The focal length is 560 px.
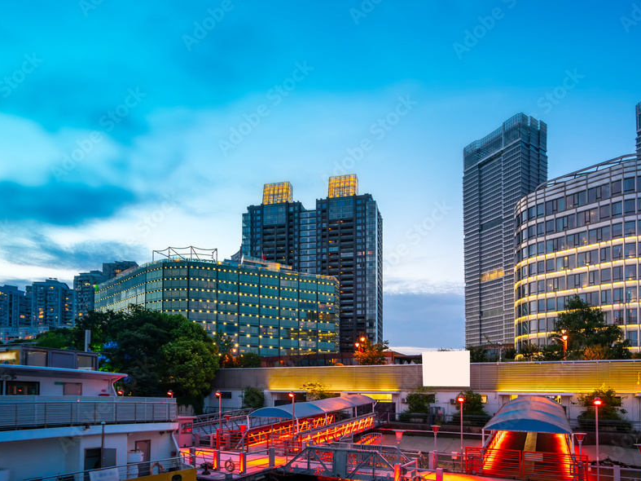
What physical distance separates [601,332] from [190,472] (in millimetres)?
59563

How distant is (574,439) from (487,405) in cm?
943

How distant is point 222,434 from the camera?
4106cm

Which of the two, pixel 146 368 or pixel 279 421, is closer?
pixel 279 421

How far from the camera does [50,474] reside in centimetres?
2212

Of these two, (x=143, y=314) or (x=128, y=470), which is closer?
(x=128, y=470)

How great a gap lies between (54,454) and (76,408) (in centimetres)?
193

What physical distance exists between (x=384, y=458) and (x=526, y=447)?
14.2 metres

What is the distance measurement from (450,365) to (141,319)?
39.5 meters

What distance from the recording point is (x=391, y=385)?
182 feet

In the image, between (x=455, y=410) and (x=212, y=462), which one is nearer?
(x=212, y=462)

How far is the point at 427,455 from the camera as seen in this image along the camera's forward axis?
1510 inches

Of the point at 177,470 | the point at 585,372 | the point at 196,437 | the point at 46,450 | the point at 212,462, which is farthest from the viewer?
the point at 585,372

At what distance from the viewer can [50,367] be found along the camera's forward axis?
2600 cm

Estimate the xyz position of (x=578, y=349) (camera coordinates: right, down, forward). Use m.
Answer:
(29.34, 12.37, 63.89)

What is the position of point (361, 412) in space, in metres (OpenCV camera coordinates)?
(3.98, 16.89, 54.78)

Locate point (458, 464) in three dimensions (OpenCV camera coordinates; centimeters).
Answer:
(808, 1306, 3271)

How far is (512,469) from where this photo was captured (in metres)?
31.0

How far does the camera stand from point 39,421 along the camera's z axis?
21.3 metres

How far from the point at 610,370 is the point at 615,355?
18.3 metres

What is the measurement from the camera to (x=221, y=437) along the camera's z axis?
41244 millimetres

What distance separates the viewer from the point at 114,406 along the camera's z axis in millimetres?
24810

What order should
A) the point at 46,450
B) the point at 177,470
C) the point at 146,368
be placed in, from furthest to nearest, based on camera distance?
the point at 146,368 > the point at 177,470 > the point at 46,450
